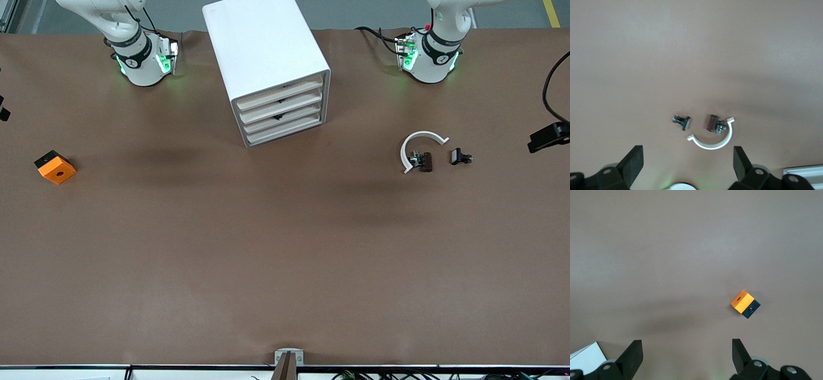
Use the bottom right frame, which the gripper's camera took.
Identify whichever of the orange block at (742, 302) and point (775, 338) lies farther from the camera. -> point (775, 338)
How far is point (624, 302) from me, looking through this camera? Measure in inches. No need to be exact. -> 25 in
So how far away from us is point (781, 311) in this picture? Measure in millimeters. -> 620 mm
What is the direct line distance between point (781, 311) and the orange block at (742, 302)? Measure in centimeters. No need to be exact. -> 20 cm
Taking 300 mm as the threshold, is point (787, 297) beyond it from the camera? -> yes
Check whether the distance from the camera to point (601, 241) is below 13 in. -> no
